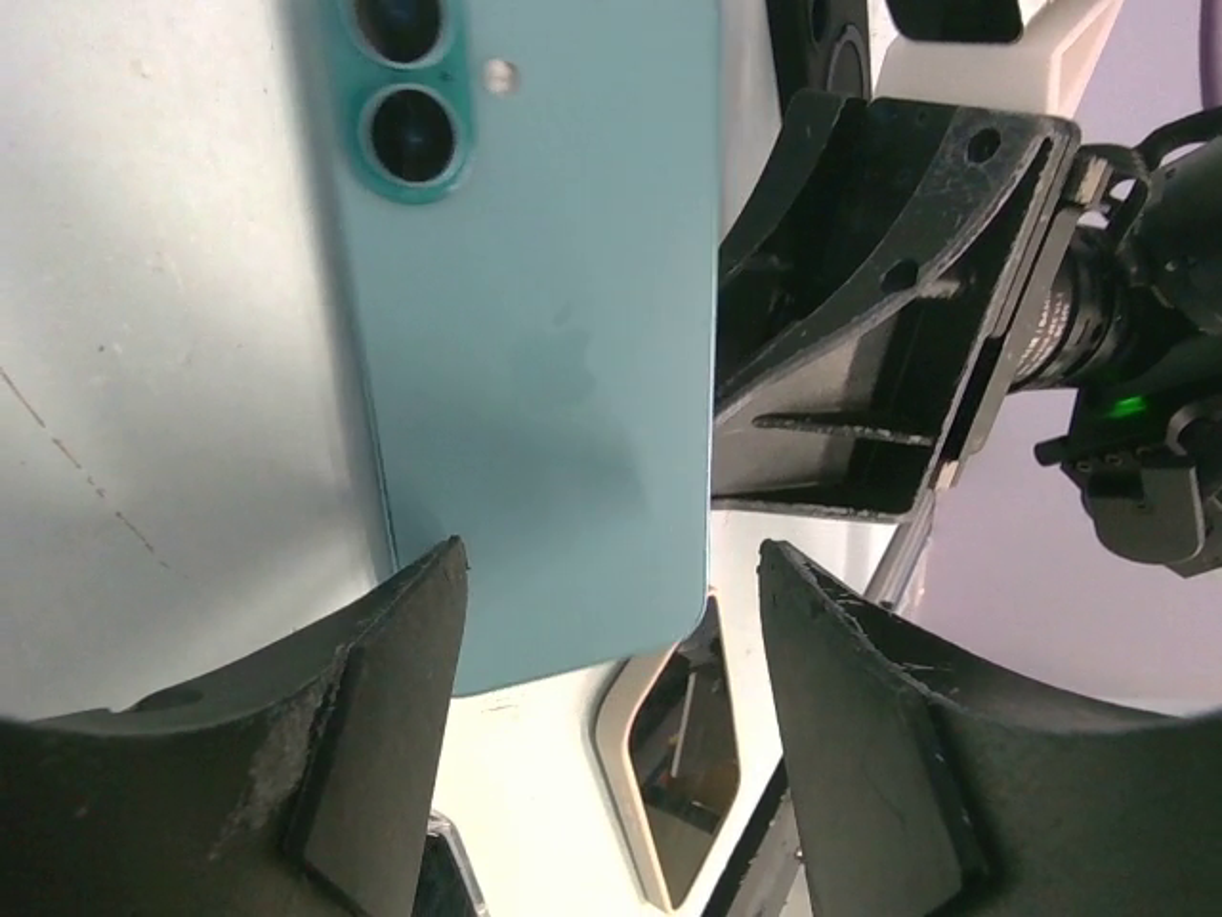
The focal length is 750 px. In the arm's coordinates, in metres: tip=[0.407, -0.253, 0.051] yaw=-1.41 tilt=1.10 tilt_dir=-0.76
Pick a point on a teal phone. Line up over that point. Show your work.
Teal phone: pixel (520, 151)
Going straight down, the gripper lands at: (533, 533)
Offset right in the picture ≈ -0.003 m
Offset up in the picture ≈ 0.075 m
Picture right, in the arm's axes = (cos(yaw), sin(yaw)) = (cos(-1.41), sin(-1.41)) = (0.160, -0.987)
Picture up, in the arm's axes = (-sin(yaw), cos(yaw)) = (0.987, 0.160)
Move = offset right · picture right + offset up · picture up = -0.003 · (0.160, -0.987) + 0.075 · (0.987, 0.160) = (0.074, 0.015) m
Target = tip + move = (0.407, -0.253) + (0.074, 0.015) = (0.481, -0.238) m
Distance to move = √(0.074² + 0.015²) = 0.076 m
Lined up before the move (within 0.02 m)? 0.076 ≥ 0.02, so no
